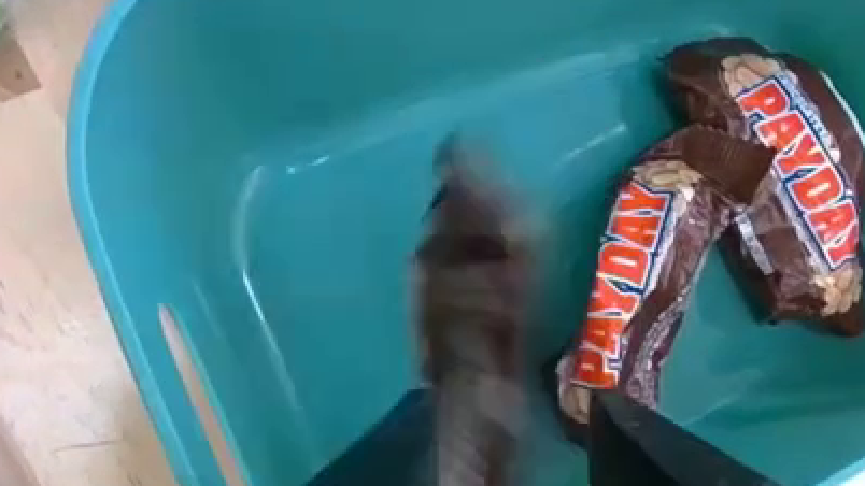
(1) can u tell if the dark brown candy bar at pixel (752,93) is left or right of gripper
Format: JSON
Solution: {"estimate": "right"}
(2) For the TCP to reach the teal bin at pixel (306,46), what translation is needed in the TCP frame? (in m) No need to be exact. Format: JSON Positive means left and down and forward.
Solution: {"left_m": 0.04, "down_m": -0.06, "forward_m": 0.06}
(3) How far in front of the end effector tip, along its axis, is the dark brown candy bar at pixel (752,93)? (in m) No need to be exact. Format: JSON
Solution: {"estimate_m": 0.11}
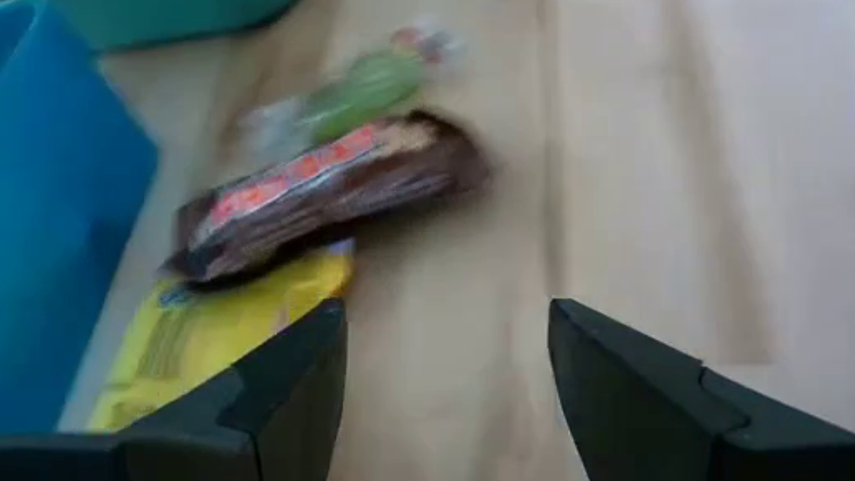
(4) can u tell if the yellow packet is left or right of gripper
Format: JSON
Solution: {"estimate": "left"}
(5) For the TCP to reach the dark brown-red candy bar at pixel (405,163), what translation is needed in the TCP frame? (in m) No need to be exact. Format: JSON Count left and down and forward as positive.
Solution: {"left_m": 0.01, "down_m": -0.02, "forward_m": 0.05}
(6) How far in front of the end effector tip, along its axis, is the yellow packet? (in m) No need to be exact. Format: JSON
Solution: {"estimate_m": 0.04}
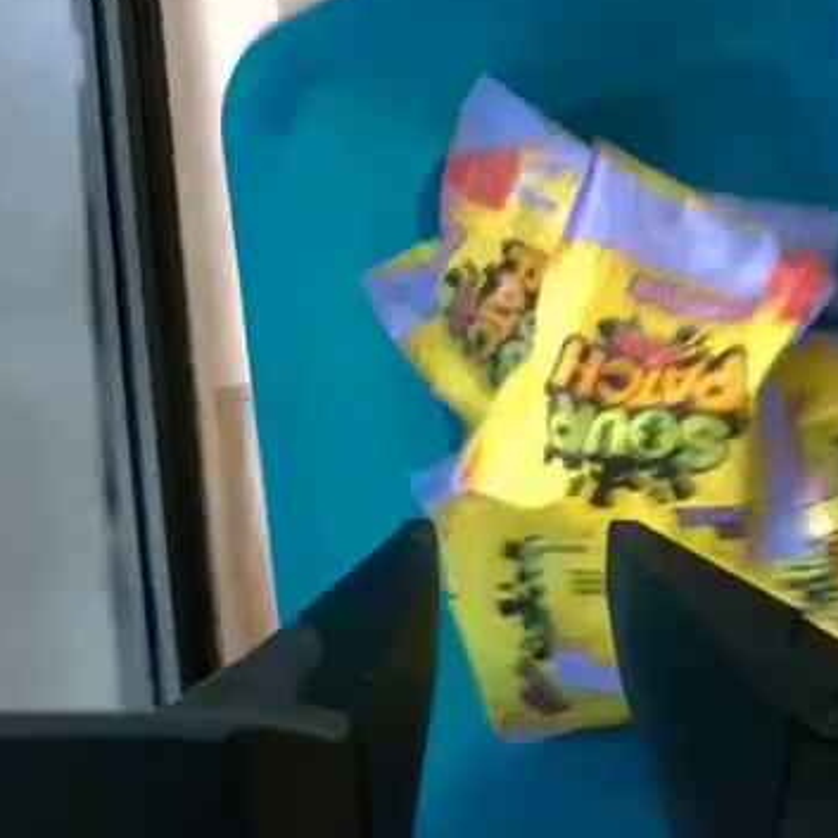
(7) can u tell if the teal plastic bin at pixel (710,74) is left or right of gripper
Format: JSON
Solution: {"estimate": "right"}
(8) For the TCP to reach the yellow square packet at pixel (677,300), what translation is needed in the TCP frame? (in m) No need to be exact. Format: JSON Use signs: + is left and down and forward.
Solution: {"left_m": -0.03, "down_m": -0.03, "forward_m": 0.05}
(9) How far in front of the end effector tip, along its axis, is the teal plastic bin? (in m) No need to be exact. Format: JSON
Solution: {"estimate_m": 0.10}
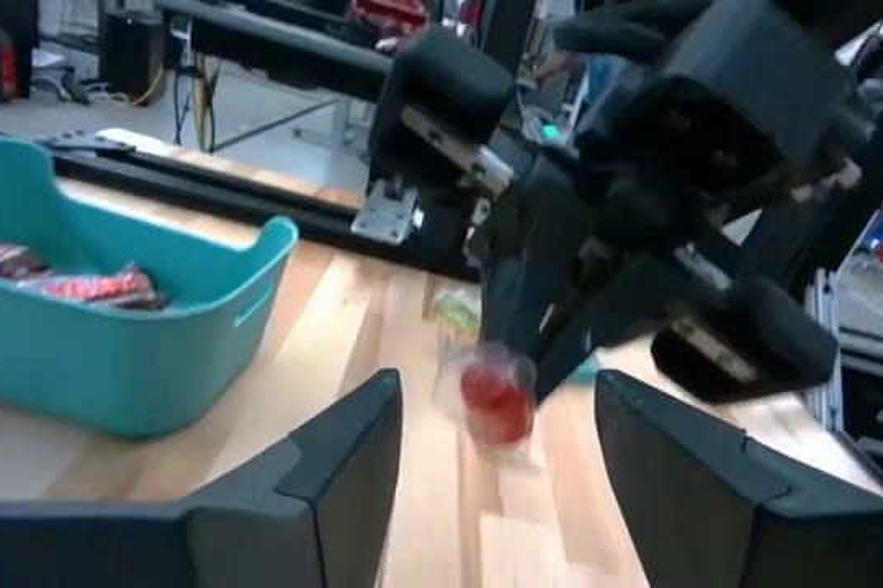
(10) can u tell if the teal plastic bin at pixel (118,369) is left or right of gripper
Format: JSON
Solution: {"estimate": "left"}
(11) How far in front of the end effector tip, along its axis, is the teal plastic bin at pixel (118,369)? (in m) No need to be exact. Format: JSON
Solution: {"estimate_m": 0.10}
